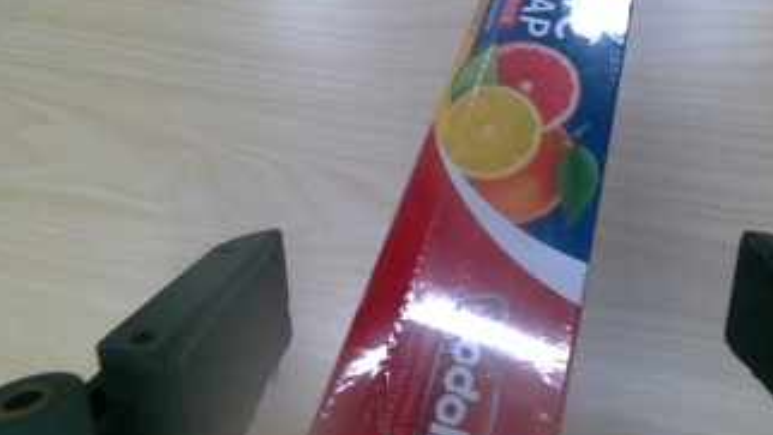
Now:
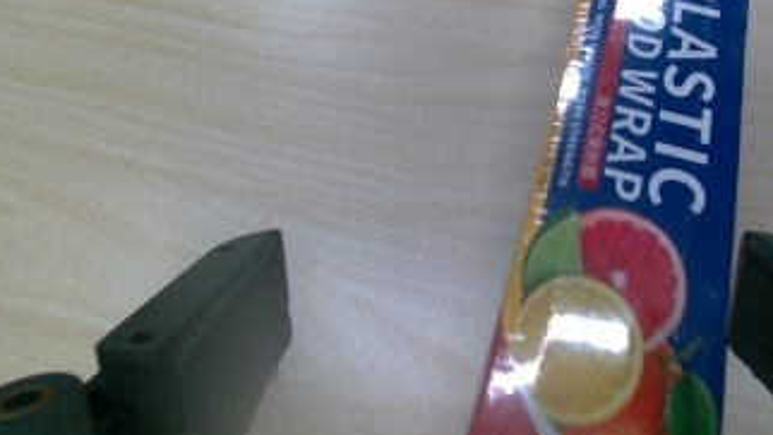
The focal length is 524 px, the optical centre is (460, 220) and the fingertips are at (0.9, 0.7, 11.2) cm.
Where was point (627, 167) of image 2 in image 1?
[539, 15]
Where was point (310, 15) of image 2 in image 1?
out of view
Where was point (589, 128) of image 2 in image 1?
out of view
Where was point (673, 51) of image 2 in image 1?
out of view
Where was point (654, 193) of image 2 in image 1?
[558, 31]
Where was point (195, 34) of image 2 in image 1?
out of view
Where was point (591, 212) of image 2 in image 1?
[507, 44]
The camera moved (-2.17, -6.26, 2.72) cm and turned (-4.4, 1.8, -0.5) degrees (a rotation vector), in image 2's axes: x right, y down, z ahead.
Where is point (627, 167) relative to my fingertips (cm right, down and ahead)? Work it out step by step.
Match in image 1: (539, 15)
Lens distortion: small
Without the rotation = (539, 15) rotated by (4.4, -1.8, 0.5) degrees = (527, -31)
Disparity in y = -31 − 167 = -198 px
Pixels from centre = -31 − 220 = -251 px
Depth = (focal length × move down − pixels from centre × move ahead) / disparity = (524 × (-6.26) − (-251) × 2.72) / (-198) = (-3280.24 − (-682.72)) / (-198) = -2597.52 / (-198) = 13.1 cm
Right of the camera = (x − centre x) × depth / focal length = (627 − 460) × 13.1 / 524 = 4.2 cm
Down from the camera = (y − centre y) × depth / focal length = (167 − 220) × 13.1 / 524 = -1.3 cm
Offset = (right, down, depth) − fingertips = (4.2, -1.3, 13.1) − (0.9, 0.7, 11.2) = (3.3, -2.0, 1.9) cm
Between the fingers? no
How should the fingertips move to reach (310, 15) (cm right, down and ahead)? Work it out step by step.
Match in image 1: out of view, so can't triangulate
Depth by eye ≈ 23.5 cm
Right of the camera = (x − centre x) × depth / focal length = (310 − 460) × 23.5 / 524 = -6.7 cm
Down from the camera = (y − centre y) × depth / focal length = (15 − 220) × 23.5 / 524 = -9.2 cm
Offset = (right, down, depth) − fingertips = (-6.7, -9.2, 23.5) − (0.9, 0.7, 11.2) = (-7.6, -9.9, 12.3) cm
Between the fingers? no
